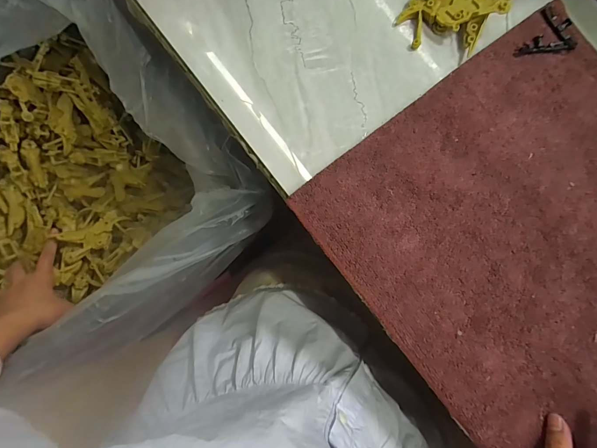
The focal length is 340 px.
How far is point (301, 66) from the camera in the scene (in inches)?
12.88

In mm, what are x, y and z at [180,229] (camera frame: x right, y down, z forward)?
(-135, 6, 398)

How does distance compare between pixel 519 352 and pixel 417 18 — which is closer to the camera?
pixel 519 352

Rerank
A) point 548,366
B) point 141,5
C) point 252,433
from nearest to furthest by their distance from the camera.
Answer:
point 252,433, point 548,366, point 141,5

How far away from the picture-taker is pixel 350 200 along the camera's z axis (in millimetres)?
306

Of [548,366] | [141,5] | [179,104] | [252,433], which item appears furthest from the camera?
[179,104]

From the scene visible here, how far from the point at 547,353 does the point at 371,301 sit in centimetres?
16.0

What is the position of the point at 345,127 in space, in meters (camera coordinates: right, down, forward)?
(0.044, -0.091, 0.321)

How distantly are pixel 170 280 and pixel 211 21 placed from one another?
1.098 feet

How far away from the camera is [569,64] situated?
328 mm

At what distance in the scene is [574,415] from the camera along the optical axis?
28.6 cm

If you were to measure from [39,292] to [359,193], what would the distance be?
43.4 centimetres

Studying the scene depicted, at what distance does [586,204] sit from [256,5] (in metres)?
0.36

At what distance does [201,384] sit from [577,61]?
19.50 inches

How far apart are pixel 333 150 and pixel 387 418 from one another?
283mm

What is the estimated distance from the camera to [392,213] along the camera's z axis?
0.30 m

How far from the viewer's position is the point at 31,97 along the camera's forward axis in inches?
20.56

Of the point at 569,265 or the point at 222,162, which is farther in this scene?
the point at 222,162

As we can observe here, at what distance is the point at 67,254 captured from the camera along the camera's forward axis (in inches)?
19.85

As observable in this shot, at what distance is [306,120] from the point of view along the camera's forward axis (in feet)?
1.05

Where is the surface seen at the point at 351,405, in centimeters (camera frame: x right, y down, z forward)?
(5.3, 18.2, 34.3)

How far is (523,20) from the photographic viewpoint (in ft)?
1.10

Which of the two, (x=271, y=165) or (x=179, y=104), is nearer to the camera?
(x=271, y=165)
